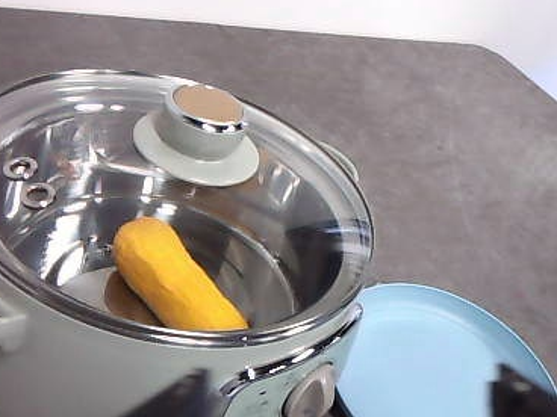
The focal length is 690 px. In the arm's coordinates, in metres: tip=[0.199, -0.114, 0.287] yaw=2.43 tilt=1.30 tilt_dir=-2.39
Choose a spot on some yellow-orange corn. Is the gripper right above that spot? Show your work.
Yellow-orange corn: at (176, 278)
Spot straight below the gripper: below the picture
Gap right in the picture ~ -0.045 m
Gap up in the picture ~ 0.228 m
Picture right, in the arm's axes = (cos(yaw), sin(yaw)) = (cos(2.43), sin(2.43)) = (-0.757, 0.653)
Picture up, in the arm's axes = (-sin(yaw), cos(yaw)) = (-0.653, -0.757)
Move = gap right * picture right + gap up * picture up = -0.045 * (-0.757, 0.653) + 0.228 * (-0.653, -0.757) = (-0.115, -0.202) m
New position = tip + move = (0.199, -0.114) + (-0.115, -0.202) = (0.084, -0.316) m
Distance to move = sqrt((-0.115)**2 + (-0.202)**2) = 0.232 m
Lined up (within 0.02 m)? 0.232 >= 0.02, so no
